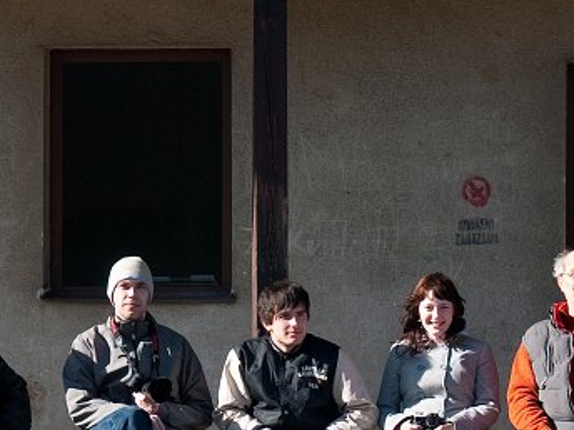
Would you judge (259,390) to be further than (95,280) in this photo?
No

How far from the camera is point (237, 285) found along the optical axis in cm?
891

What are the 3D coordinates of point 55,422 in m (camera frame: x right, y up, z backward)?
(-1.09, -0.98, -8.98)

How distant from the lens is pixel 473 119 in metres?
8.72

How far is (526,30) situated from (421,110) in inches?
24.2

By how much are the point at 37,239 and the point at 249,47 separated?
1.36 metres

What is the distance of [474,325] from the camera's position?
8.76 meters

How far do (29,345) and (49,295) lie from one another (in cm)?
26

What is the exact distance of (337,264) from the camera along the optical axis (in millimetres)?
8822

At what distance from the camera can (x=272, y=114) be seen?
758 cm

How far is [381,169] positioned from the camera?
8782mm

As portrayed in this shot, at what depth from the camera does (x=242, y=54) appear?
350 inches

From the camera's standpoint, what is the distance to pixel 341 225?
882 centimetres

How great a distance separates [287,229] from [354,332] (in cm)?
93

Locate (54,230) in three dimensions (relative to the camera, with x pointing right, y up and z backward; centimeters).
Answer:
(-111, -8, -908)

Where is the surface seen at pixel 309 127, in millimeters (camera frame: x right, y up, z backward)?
(106, 411, -8838)

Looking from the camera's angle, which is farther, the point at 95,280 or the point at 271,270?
the point at 95,280

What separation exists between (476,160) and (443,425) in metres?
1.56

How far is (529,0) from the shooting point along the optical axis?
870 cm

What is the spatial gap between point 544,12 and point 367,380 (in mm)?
1912
